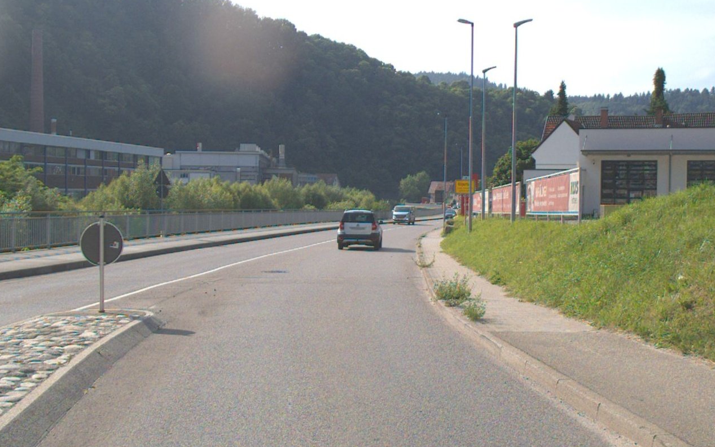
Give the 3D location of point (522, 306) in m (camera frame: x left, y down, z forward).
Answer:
(-2.58, 1.24, 14.19)

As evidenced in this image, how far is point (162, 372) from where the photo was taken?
30.3 ft

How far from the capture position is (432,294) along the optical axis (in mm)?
17951

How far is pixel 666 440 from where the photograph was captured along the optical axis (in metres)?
5.90

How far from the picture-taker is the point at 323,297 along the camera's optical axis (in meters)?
17.3

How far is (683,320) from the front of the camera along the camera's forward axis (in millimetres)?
9806

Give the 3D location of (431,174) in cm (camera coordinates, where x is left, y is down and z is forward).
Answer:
(-352, -223, 4308)

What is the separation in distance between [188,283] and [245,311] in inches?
246

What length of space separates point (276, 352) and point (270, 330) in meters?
2.09

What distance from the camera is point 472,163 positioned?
115 ft

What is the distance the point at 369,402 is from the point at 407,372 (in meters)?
1.44

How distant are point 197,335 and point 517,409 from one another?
5977 mm

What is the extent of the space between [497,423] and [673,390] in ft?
5.25

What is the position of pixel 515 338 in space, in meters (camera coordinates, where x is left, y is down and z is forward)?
(-1.80, 1.25, 10.32)

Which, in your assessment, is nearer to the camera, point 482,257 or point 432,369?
point 432,369

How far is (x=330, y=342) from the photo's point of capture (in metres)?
11.2

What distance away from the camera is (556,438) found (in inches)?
245

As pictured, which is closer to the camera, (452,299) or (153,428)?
(153,428)

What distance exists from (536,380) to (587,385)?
0.95m

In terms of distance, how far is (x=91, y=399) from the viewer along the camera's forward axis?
7912 mm

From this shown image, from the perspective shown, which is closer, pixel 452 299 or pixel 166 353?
pixel 166 353

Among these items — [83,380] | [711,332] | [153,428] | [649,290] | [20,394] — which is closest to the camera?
[153,428]

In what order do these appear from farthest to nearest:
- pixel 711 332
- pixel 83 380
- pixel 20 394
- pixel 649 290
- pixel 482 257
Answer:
pixel 482 257 > pixel 649 290 > pixel 711 332 > pixel 83 380 > pixel 20 394
